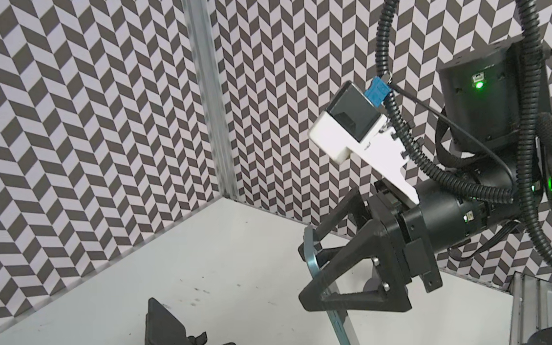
[INFO] closest between the surface at x=524, y=288 and the teal-edged phone at pixel x=343, y=340: the teal-edged phone at pixel x=343, y=340
[INFO] the surface at x=501, y=117 observed depth: 7.9 inches
[INFO] the surface at x=518, y=88 camera distance: 7.6 inches
[INFO] camera range to the surface at x=286, y=230: 29.2 inches
